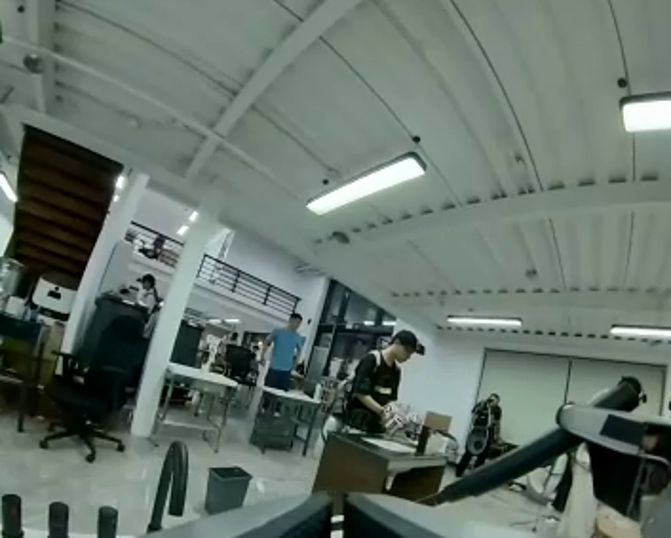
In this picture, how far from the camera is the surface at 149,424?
233.7 cm
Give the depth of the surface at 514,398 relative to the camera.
425.7 cm
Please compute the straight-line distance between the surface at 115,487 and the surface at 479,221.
353.0 cm
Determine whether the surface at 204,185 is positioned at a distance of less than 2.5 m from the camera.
No
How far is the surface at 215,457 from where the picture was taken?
236.0 cm
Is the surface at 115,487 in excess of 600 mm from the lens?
Yes
